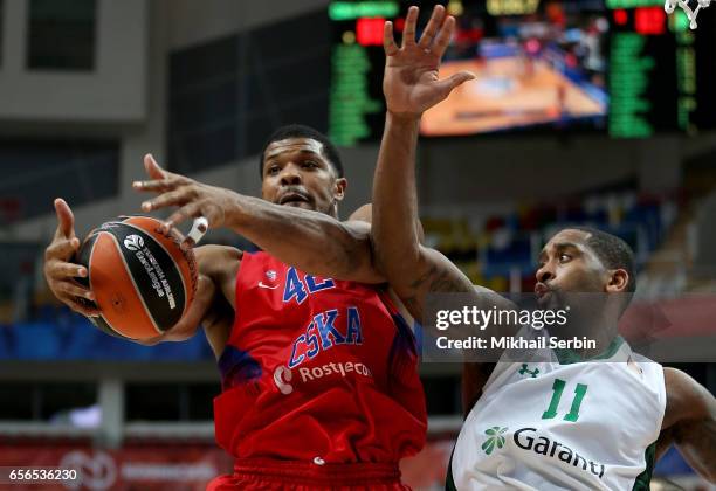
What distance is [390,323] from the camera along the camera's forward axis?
3.17 meters

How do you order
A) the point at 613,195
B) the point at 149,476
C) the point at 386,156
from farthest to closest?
the point at 613,195
the point at 149,476
the point at 386,156

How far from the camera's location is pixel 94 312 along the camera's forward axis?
8.59 ft

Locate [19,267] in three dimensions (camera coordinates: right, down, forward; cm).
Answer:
(-432, 28, 1370)

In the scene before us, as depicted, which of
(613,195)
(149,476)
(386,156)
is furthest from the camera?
(613,195)

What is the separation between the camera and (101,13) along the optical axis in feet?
46.9

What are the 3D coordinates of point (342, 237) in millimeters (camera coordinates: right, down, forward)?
(-42, -20, 2846)

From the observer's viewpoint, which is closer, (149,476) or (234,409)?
(234,409)

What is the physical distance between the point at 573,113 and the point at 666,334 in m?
7.70

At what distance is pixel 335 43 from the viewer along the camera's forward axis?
35.2ft

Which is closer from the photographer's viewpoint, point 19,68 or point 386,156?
point 386,156

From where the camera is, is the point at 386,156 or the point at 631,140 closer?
the point at 386,156

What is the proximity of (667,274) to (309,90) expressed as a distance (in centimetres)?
542

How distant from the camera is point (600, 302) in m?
3.11

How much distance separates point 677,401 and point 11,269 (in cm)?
1182

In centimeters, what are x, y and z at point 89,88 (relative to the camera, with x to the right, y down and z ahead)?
(-355, -208, 1420)

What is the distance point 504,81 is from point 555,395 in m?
8.44

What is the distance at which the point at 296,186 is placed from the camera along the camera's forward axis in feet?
10.8

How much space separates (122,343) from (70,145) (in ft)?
11.6

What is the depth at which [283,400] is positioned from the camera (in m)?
3.08

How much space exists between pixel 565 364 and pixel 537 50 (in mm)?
8374

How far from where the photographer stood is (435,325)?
303 cm

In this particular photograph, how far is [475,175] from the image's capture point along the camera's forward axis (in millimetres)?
14375
